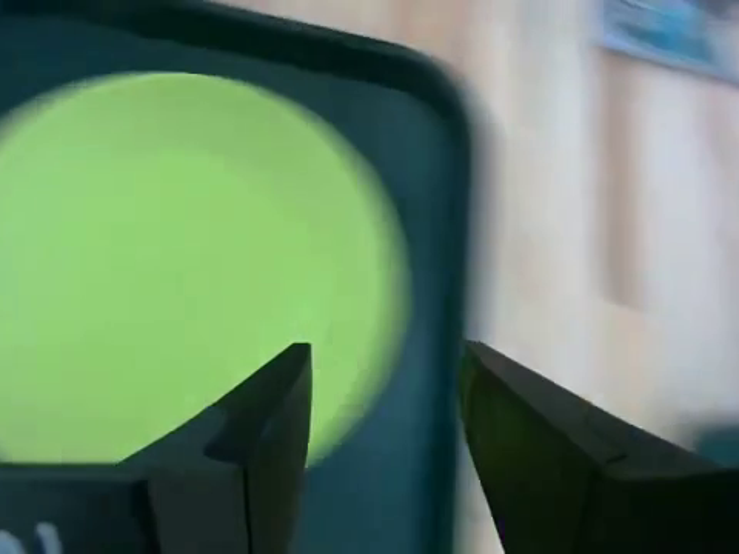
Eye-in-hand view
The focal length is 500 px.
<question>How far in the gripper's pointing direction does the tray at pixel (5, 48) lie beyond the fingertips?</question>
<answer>approximately 24.9 cm</answer>
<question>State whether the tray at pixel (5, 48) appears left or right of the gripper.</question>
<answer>left</answer>
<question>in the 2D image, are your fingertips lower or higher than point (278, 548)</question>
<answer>higher</answer>
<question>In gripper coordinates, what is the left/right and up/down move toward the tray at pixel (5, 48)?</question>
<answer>left 22.2 cm, then up 8.4 cm</answer>
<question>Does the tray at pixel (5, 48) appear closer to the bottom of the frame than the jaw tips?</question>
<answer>no</answer>
